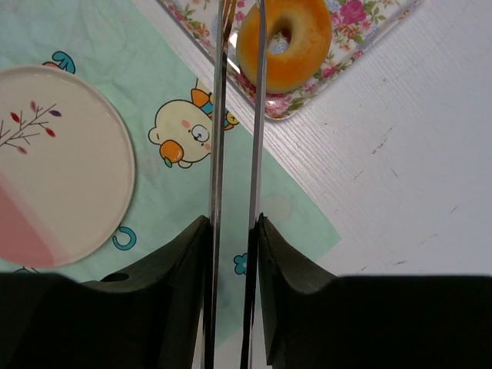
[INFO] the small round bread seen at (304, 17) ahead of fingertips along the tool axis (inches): 8
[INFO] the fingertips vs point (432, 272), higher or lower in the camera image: higher
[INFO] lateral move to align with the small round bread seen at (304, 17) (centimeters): right: 6
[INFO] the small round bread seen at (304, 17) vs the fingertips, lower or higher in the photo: higher
